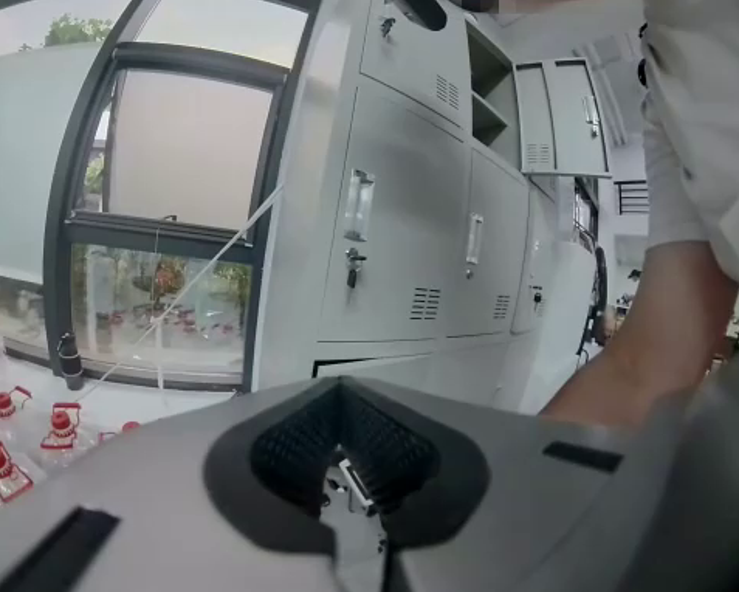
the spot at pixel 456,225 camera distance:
44.8 centimetres
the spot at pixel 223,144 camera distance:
80.0 centimetres
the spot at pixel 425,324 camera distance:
45.9 centimetres
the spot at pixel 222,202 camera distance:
89.6 centimetres
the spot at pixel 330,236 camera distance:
32.2 centimetres
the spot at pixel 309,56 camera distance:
67.6 centimetres
